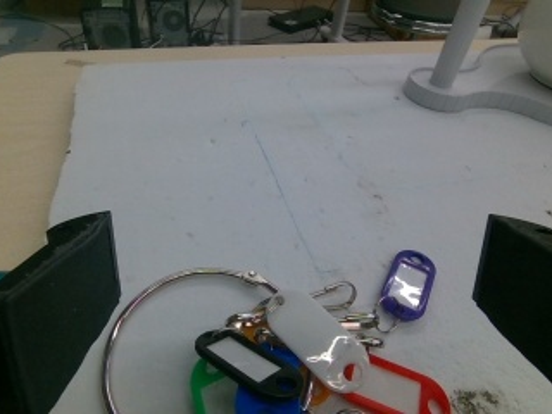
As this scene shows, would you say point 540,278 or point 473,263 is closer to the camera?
point 540,278

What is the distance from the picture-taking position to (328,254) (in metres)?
0.208

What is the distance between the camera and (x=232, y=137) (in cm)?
27.8

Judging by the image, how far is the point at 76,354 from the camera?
69 millimetres

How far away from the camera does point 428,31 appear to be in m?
1.175

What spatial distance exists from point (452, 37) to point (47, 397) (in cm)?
36.2

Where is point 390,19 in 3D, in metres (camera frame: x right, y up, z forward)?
(0.364, 0.596, 1.203)

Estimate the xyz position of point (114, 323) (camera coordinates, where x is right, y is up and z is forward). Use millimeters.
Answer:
(-73, -53, 166)

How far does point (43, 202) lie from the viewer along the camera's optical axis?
23.8cm

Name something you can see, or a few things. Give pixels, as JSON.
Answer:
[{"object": "key-tag ring", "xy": [282, 345]}]

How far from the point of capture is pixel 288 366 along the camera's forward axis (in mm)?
142

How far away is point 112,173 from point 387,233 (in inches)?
6.89

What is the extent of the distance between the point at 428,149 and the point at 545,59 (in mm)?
155

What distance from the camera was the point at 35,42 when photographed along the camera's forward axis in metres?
1.792

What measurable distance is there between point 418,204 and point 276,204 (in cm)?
9.3

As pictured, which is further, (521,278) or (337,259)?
(337,259)

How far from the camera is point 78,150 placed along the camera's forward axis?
25.0cm

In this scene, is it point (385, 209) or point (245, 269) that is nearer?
point (245, 269)
